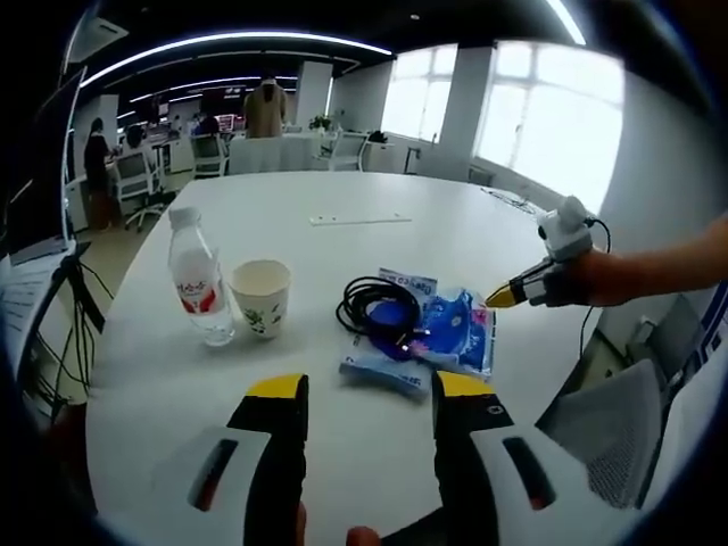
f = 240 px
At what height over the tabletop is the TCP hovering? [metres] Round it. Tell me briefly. I'd estimate 0.13 m.
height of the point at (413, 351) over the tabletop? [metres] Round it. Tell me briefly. It's 0.02 m up.
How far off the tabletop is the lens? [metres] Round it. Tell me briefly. It's 0.24 m up.
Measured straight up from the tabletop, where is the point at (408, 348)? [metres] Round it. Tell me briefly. Its height is 0.02 m.
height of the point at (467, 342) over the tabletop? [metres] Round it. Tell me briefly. Its height is 0.03 m.
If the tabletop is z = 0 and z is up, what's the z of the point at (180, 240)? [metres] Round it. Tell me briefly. It's 0.14 m up.
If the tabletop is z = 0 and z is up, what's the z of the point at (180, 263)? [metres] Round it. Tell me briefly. Its height is 0.12 m.
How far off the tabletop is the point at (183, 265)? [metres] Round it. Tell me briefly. Its height is 0.12 m.
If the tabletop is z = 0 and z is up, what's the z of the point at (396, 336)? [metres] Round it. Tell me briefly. It's 0.02 m up.
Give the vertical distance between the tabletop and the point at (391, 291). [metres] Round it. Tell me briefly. Its height is 0.02 m.
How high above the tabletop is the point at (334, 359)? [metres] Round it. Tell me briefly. It's 0.00 m up.
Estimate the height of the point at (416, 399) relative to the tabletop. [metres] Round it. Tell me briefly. Its height is 0.00 m.
